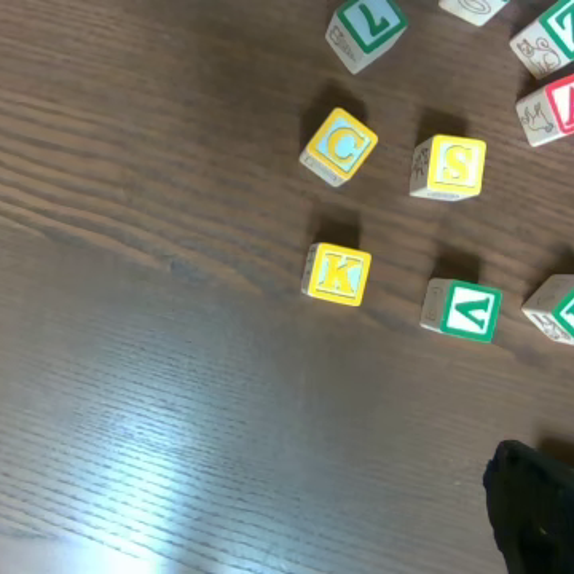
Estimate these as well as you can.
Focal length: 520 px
Someone wants to drag the yellowish cube at 338,265 to the light-wood cube at 565,109. Do they drag it right or left in the picture?

right

To get the light-wood cube at 565,109 to the yellowish cube at 338,265, which way does it have to go in the frame: down or up?

down

Is the width of the yellowish cube at 338,265 larger than 5.1 centimetres?

no

